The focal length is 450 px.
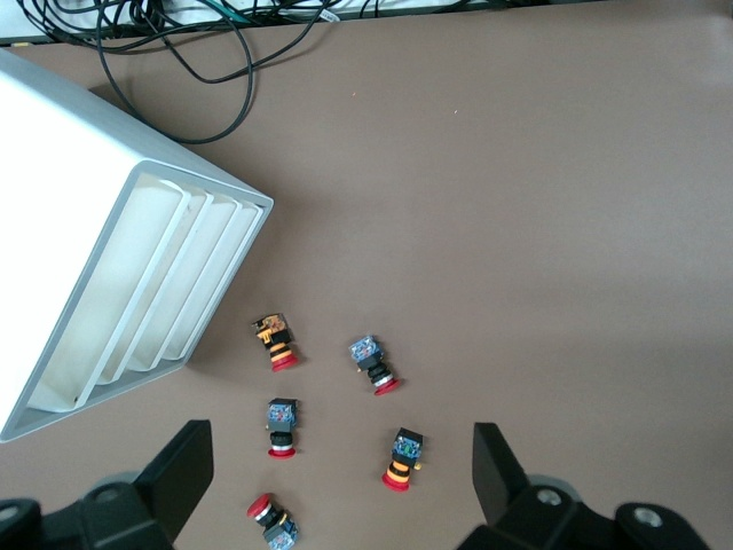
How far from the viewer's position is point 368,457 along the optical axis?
628 mm

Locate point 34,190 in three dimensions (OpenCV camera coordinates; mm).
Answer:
(-278, -74, 364)

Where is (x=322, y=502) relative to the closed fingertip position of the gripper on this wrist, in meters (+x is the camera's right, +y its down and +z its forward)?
(-0.059, 0.261, 0.478)

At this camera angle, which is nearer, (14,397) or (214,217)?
(14,397)

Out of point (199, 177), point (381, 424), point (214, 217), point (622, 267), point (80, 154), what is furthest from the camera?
point (381, 424)

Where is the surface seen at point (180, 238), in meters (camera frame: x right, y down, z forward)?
(-0.201, -0.044, 0.470)

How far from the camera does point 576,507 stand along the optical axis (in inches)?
3.99

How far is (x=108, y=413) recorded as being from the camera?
2.271ft

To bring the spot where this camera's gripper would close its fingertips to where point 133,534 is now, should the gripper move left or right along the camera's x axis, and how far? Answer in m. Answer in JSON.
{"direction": "left", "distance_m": 0.036}

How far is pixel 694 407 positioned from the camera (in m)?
0.556

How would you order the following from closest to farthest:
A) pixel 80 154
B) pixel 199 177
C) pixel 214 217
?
pixel 80 154
pixel 199 177
pixel 214 217

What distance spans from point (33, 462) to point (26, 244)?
0.547 meters

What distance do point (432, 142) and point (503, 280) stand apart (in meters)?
0.205

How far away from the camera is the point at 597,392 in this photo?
1.881ft

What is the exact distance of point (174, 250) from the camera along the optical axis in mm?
469

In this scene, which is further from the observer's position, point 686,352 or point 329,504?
point 329,504

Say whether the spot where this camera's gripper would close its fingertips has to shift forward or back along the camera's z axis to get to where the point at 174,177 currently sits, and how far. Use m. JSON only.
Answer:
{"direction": "forward", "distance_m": 0.230}

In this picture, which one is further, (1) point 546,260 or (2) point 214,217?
(1) point 546,260

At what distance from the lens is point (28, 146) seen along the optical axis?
363 millimetres

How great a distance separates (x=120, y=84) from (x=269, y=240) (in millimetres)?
328

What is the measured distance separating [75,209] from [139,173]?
0.061 m

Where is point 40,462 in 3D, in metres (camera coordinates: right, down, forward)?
(-0.537, 0.297, 0.717)

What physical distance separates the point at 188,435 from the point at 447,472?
546 mm

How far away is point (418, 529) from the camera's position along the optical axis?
621 mm

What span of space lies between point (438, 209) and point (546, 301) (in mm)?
187

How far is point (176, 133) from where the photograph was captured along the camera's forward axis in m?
0.646

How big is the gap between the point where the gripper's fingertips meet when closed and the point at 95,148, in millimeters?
328
